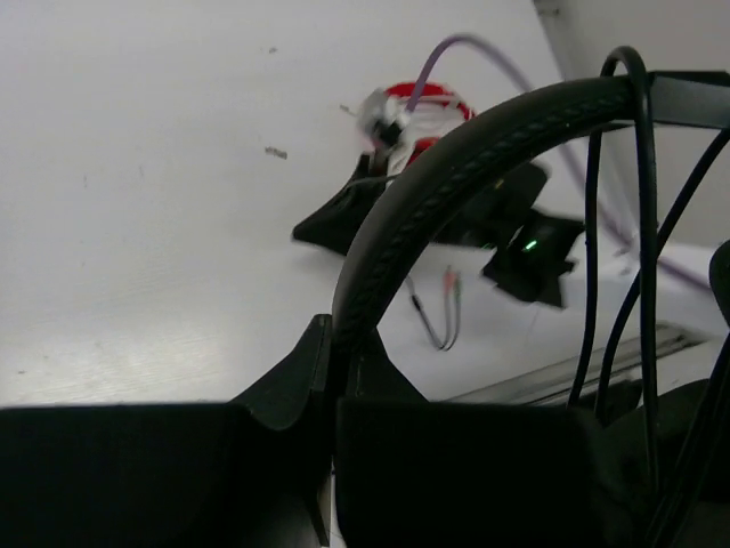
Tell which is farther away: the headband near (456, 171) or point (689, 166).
point (689, 166)

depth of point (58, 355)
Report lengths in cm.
48.8 cm

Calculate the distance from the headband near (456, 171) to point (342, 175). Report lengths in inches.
22.0 in

